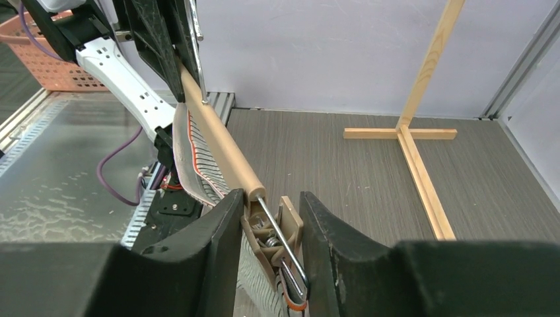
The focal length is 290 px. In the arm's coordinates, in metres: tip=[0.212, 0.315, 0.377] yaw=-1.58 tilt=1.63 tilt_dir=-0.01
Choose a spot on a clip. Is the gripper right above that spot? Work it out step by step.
Clip: at (274, 238)
Spot straight below the gripper: (270, 197)
Gap right in the picture ≈ 0.002 m
Gap up in the picture ≈ -0.020 m
Picture right, in the arm's axes = (cos(yaw), sin(yaw)) = (cos(-1.58), sin(-1.58)) = (-0.009, -1.000)
Picture up, in the arm's axes = (-sin(yaw), cos(yaw)) = (1.000, -0.009)
Move = gap right * picture right + gap up * picture up = 0.002 * (-0.009, -1.000) + (-0.020) * (1.000, -0.009) = (-0.020, -0.002) m
Target = tip + move = (0.212, 0.315) + (-0.020, -0.002) = (0.192, 0.313) m
Length of the move = sqrt((-0.020)^2 + (-0.002)^2) = 0.02010 m
Lined up (within 0.02 m)? 0.02010 >= 0.02, so no
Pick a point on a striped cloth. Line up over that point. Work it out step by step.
Striped cloth: at (195, 168)
Spot straight below the gripper: (270, 197)
Gap right in the picture ≈ -0.061 m
Gap up in the picture ≈ 0.066 m
Picture right, in the arm's axes = (cos(yaw), sin(yaw)) = (cos(-1.58), sin(-1.58)) = (-0.009, -1.000)
Picture up, in the arm's axes = (-sin(yaw), cos(yaw)) = (1.000, -0.009)
Move = gap right * picture right + gap up * picture up = -0.061 * (-0.009, -1.000) + 0.066 * (1.000, -0.009) = (0.067, 0.060) m
Target = tip + move = (0.212, 0.315) + (0.067, 0.060) = (0.279, 0.375) m
Length of the move = sqrt(0.067^2 + 0.060^2) = 0.090 m
Lined up already (within 0.02 m)? 0.090 >= 0.02, so no
